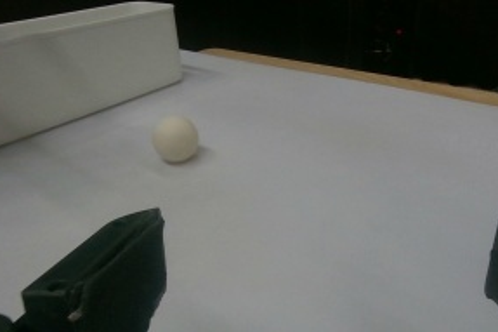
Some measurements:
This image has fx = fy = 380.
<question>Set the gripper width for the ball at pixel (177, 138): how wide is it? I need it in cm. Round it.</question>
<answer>4 centimeters.</answer>
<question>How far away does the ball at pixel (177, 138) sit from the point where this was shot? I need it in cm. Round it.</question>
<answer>32 centimeters.</answer>
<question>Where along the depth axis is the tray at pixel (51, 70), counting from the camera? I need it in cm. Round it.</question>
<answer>38 centimeters.</answer>
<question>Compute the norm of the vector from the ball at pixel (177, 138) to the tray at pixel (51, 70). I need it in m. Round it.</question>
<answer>0.18 meters.</answer>
